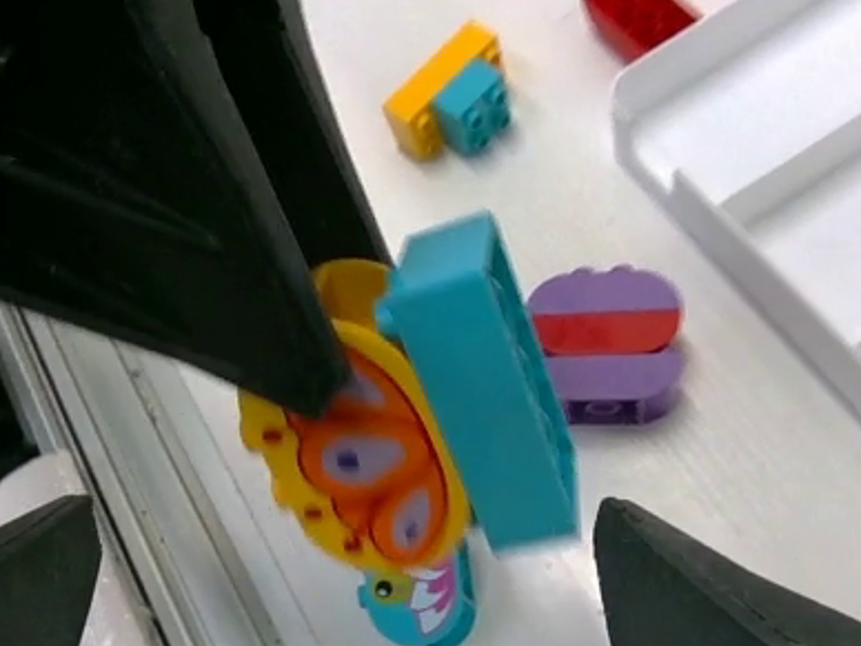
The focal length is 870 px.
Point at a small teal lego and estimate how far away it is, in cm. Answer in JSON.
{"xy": [453, 307], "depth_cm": 15.6}
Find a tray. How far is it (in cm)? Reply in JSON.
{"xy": [853, 134], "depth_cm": 37.2}
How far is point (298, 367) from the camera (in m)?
0.161
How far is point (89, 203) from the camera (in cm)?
14.9
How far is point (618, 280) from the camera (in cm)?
35.9
